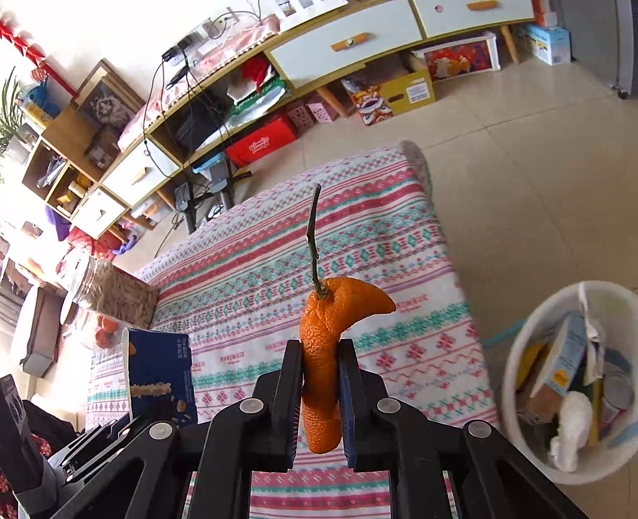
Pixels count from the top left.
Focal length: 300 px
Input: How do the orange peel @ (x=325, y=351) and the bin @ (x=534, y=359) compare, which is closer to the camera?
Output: the orange peel
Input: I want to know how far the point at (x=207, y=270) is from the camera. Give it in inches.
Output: 17.0 in
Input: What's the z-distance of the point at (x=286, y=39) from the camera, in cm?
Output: 70.3 cm
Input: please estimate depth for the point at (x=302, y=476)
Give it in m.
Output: 0.233 m
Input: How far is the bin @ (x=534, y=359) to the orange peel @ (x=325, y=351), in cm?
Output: 28.7 cm
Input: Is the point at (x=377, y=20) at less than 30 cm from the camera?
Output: nope
